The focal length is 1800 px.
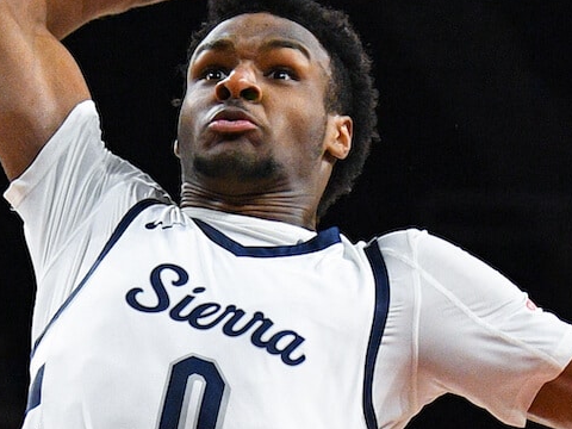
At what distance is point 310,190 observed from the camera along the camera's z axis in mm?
2971

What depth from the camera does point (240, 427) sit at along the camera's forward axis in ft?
8.39

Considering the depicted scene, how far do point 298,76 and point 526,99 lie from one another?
10048 mm

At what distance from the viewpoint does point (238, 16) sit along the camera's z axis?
3028 millimetres

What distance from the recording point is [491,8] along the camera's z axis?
1348 cm

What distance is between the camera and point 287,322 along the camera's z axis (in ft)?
8.76

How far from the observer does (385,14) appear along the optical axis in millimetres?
13613

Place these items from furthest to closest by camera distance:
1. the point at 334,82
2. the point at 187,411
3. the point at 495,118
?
the point at 495,118, the point at 334,82, the point at 187,411

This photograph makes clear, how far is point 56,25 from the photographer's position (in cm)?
317

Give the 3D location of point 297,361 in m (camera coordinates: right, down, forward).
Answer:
(0.02, 0.21, 2.64)

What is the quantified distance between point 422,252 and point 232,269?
0.29 m

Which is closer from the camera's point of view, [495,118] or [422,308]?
[422,308]

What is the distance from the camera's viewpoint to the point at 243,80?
9.41ft

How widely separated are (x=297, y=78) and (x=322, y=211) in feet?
0.95

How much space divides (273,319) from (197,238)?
0.20 metres

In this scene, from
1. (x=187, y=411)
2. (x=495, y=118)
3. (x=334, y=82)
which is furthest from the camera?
(x=495, y=118)

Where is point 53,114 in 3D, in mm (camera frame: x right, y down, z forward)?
(-376, -161, 2954)

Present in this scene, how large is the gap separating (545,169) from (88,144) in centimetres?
964

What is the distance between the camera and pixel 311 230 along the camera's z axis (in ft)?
9.74

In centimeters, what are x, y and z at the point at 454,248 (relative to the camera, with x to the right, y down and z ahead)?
(27, 5, 283)

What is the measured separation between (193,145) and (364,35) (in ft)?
31.3

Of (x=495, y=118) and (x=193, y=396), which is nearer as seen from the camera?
(x=193, y=396)

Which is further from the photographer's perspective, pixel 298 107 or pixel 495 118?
pixel 495 118
